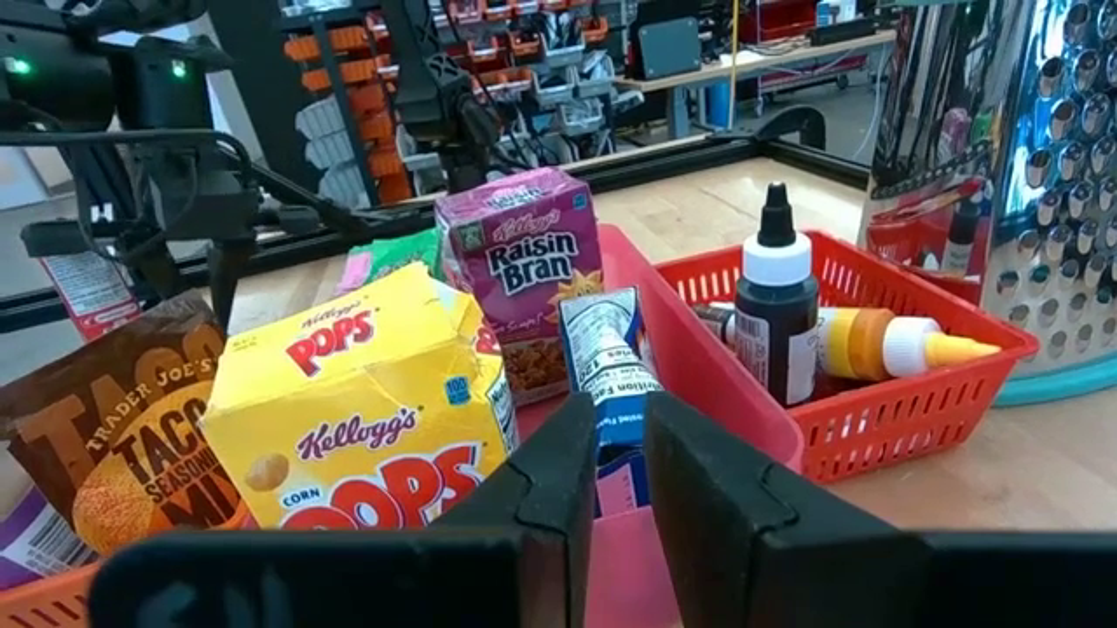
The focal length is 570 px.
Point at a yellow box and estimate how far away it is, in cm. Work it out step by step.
Pixel: (358, 424)
Edge pixels: (227, 472), (502, 360)
Size in the image = √((502 - 227)² + (472 - 360)²) = 297 px
Real size ≈ 7.1 cm
Distance = focal length · real size / size in the image = 570 · 7.1 / 297 = 13.6 cm
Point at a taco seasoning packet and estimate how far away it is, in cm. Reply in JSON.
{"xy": [102, 412], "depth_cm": 17.9}
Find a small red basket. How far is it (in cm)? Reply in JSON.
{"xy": [882, 424], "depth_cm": 22.3}
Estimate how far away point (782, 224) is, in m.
0.23
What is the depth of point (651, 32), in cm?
193.3
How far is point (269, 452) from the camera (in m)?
0.13
